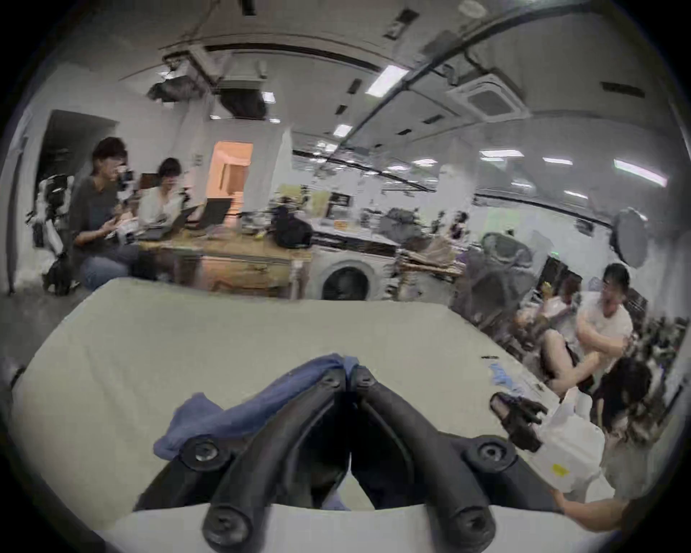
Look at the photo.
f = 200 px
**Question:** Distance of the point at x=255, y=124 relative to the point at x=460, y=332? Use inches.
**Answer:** 254.8

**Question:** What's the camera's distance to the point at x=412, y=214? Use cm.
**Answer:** 240.1

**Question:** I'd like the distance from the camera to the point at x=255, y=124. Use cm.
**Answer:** 430.7

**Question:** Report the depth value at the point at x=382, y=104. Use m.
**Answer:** 3.591

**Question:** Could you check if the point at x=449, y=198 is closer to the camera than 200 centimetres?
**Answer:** no

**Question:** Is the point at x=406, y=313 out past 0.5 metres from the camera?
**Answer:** yes

